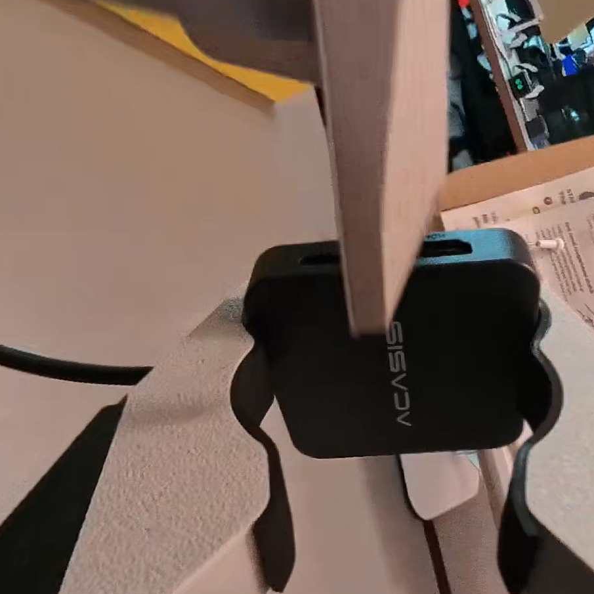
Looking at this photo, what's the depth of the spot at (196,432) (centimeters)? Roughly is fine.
9
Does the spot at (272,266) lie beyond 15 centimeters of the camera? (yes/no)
No.
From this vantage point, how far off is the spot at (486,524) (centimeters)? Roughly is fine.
54
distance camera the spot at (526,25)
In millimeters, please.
1777
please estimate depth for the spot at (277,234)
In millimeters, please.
420
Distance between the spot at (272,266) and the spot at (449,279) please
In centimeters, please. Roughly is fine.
4
